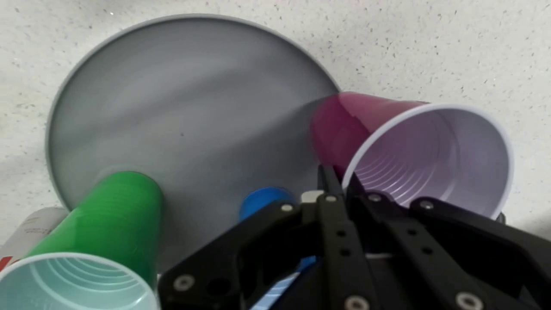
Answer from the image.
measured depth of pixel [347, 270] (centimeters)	8.2
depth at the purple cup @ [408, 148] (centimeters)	22.5
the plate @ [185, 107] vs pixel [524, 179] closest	plate @ [185, 107]
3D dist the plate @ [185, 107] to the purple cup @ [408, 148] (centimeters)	17.6
